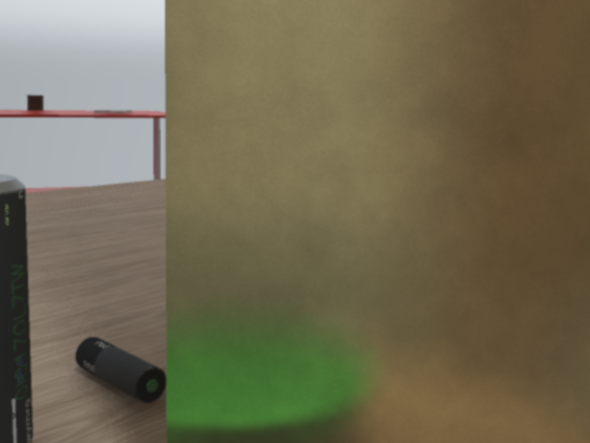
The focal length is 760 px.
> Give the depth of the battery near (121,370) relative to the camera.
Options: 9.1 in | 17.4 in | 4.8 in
17.4 in
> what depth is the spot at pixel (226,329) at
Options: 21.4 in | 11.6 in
11.6 in
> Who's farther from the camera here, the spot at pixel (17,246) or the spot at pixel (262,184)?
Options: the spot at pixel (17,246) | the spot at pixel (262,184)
the spot at pixel (17,246)
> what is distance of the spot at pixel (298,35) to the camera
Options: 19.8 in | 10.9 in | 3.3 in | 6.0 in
10.9 in
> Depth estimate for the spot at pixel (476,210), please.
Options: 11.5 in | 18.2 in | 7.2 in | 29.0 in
11.5 in
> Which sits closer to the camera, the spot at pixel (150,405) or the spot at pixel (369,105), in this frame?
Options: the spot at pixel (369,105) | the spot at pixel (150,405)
the spot at pixel (369,105)
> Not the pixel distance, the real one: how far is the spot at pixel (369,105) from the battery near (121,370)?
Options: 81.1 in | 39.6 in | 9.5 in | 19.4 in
9.5 in
